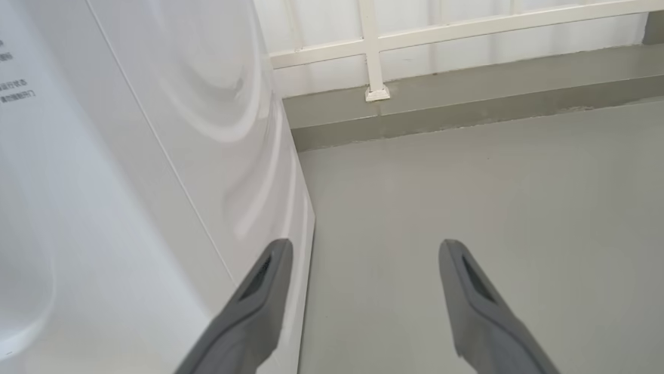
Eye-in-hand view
- Which sits in front relative to the camera, the spot at [217, 255] or the spot at [341, 180]?
= spot at [217, 255]
- Which sits in front relative to the camera, the spot at [23, 109] or the spot at [327, 75]?
= spot at [23, 109]
- Which sits in front relative to the camera, the spot at [299, 1] or the spot at [510, 181]?
= spot at [510, 181]
- Is the spot at [361, 47] less than 200 cm out from the lens? Return a boolean.
= True
- How far would I have to move to get from the spot at [341, 180] to the spot at [510, 181] in a straight line? Give it in cm. Number only.
= 38.2
- What is the distance between the spot at [23, 109] and the spot at [327, 75], measured point to point? Give it in cm. Number only.
= 95.2
